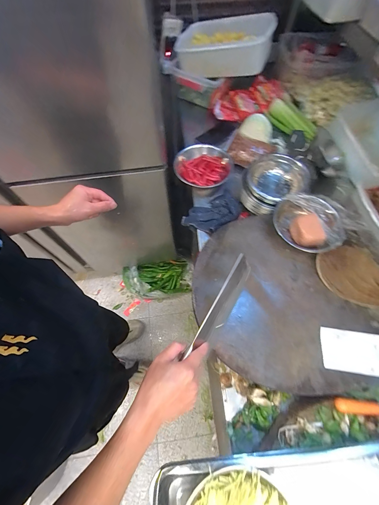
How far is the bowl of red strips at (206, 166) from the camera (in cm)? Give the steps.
Edges: (173, 166), (232, 166)
Actual size ≈ 19.8 cm
Size in pixels = 232 - 173 = 59 px
Focal length ≈ 230 px
Depth = focal length × actual size / size in pixels = 230 × 19.8 / 59 = 77.2 cm
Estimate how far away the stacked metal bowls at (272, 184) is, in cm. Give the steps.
Edges: (241, 182), (312, 182)
Actual size ≈ 20.5 cm
Size in pixels = 312 - 241 = 71 px
Depth = focal length × actual size / size in pixels = 230 × 20.5 / 71 = 66.4 cm
